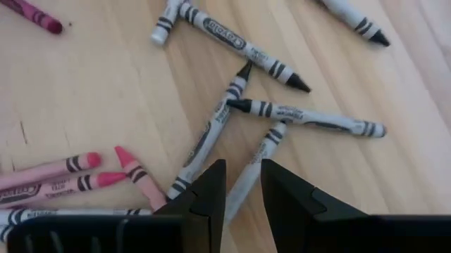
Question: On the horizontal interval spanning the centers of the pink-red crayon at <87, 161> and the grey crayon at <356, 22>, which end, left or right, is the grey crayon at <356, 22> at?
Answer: right

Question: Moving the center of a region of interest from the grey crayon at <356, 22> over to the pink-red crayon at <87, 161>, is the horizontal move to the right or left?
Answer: left

